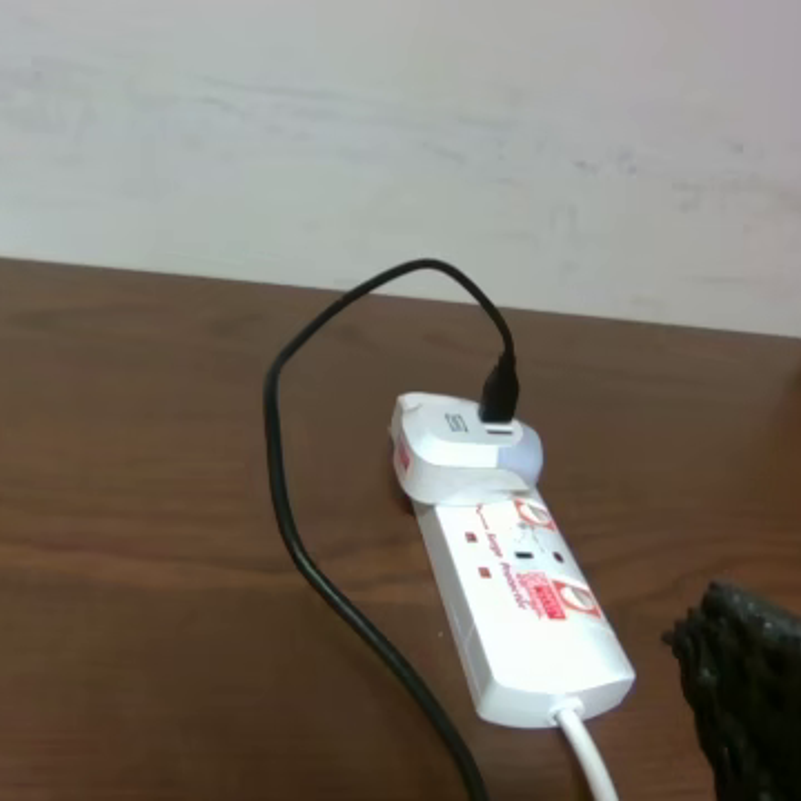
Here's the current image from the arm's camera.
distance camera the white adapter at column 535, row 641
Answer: approximately 0.279 metres
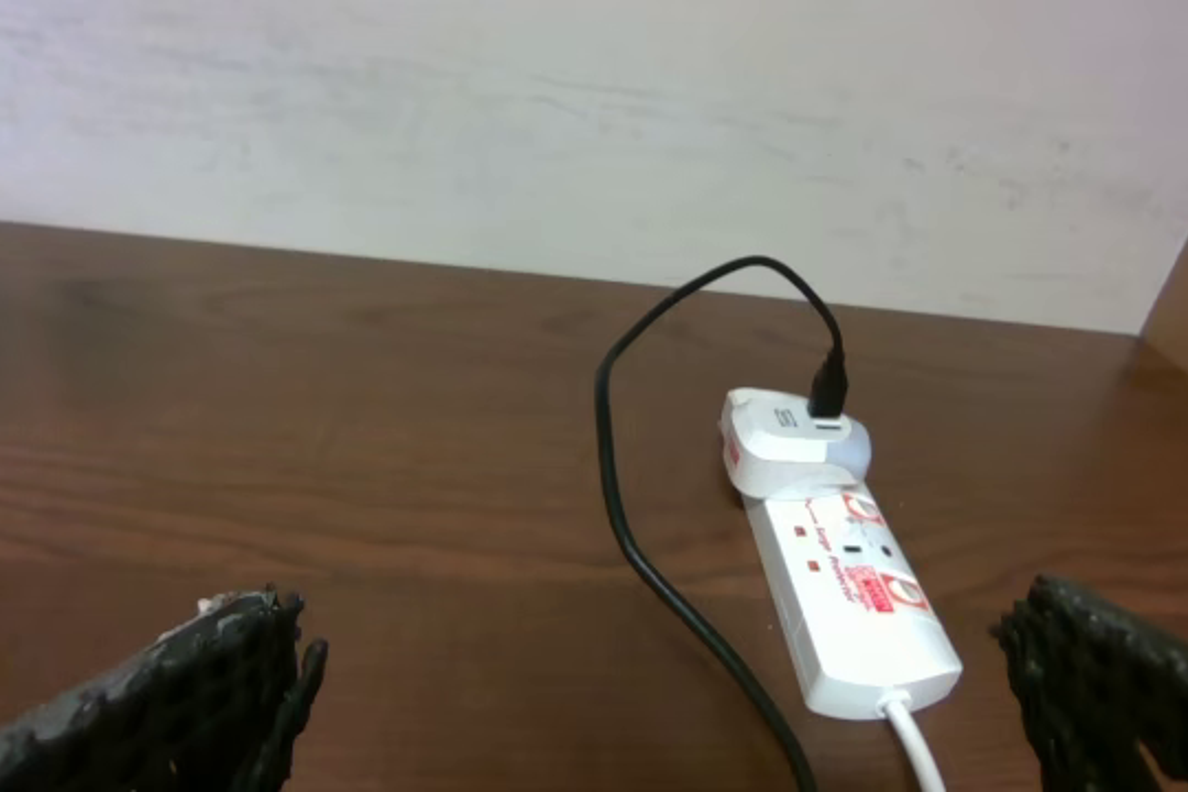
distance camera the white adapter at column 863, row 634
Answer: approximately 0.279 metres
